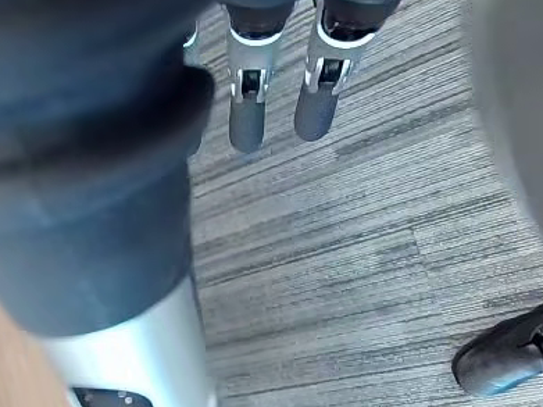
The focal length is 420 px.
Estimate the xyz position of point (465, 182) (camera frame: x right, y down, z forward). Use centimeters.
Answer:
(23.1, -2.3, 56.9)

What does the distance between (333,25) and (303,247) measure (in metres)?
0.505

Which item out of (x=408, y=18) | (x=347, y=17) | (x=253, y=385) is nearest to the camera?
(x=347, y=17)

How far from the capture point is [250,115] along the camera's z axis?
0.181 metres

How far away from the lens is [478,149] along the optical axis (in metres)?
0.564

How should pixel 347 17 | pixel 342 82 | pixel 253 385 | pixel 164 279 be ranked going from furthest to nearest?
pixel 253 385, pixel 342 82, pixel 347 17, pixel 164 279

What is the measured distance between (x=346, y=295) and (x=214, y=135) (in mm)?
299

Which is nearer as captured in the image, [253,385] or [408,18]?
[408,18]

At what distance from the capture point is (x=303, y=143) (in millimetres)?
608

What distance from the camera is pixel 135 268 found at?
61 mm

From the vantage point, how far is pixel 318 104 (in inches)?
6.78

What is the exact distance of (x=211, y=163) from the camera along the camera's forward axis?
640 mm

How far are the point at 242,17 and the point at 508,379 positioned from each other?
1.881ft

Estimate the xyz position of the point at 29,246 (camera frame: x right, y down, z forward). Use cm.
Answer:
(-3.4, 0.6, 5.5)

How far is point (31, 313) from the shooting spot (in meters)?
0.062

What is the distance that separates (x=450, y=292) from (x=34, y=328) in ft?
1.925

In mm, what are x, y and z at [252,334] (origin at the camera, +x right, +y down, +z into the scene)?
(-30, 202, 645)

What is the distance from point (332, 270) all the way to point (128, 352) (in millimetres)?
560

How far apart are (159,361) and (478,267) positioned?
1.882ft

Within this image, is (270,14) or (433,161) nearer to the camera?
(270,14)

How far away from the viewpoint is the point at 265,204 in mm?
626

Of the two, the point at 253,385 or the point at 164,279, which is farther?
the point at 253,385

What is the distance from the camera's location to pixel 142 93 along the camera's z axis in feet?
0.178
